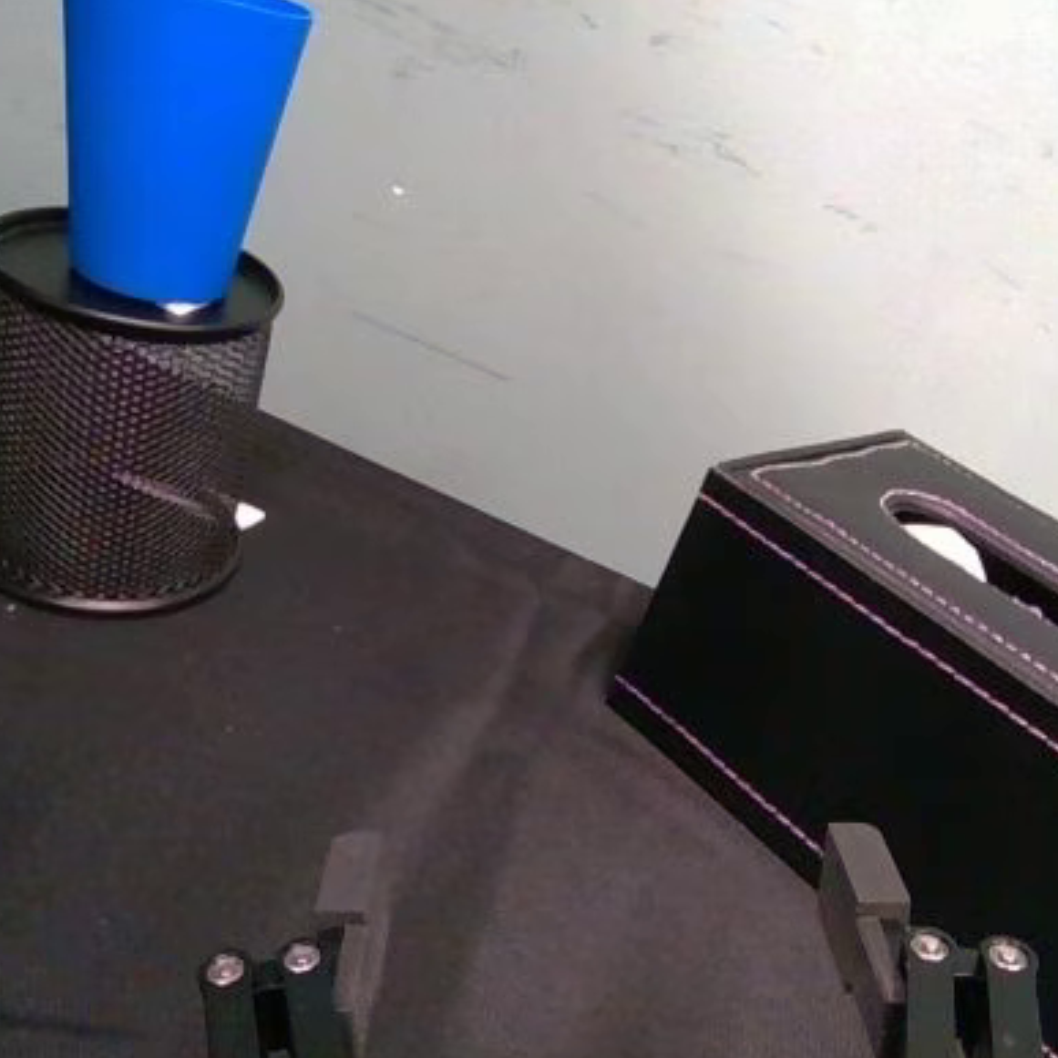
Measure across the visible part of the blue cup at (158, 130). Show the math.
True span ≈ 5.1 cm
Edge pixels: (66, 102), (265, 163)
Span in pixels = √((265 - 66)² + (163 - 102)²) = 208 px
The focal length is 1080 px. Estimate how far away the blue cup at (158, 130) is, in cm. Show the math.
Depth = focal length × true span / span in pixels = 1080 × 5.1 / 208 = 26.5 cm
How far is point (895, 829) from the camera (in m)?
0.298
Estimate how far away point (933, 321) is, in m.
0.614
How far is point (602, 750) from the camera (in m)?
0.343
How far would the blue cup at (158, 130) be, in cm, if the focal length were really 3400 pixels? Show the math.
Depth = focal length × true span / span in pixels = 3400 × 5.1 / 208 = 83.4 cm
